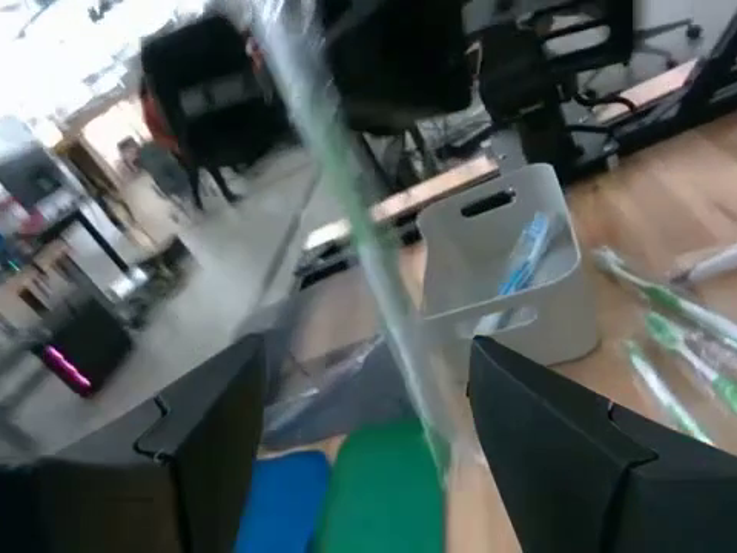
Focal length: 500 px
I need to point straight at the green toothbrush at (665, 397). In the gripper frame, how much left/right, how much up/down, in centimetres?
20.6 cm right; 12.4 cm down.
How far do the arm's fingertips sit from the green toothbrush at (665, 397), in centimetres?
29.9 cm.
